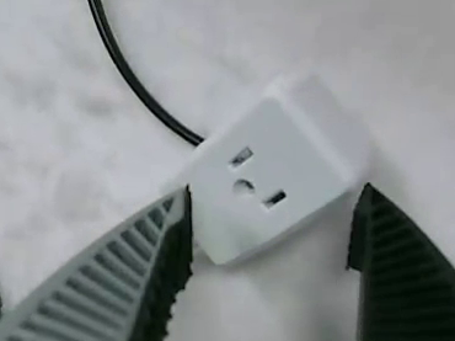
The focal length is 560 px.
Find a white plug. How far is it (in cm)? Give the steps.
Position in the image: (261, 177)
Edges: (237, 120), (306, 222)
Size in the image = √((306 − 237)² + (222 − 120)²) = 123 px
Physical size ≈ 2.8 cm
Depth = focal length × physical size ÷ size in the image = 560 × 2.8 ÷ 123 = 12.7 cm
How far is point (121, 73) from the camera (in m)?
0.158
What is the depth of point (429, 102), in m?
0.128
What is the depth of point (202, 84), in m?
0.151
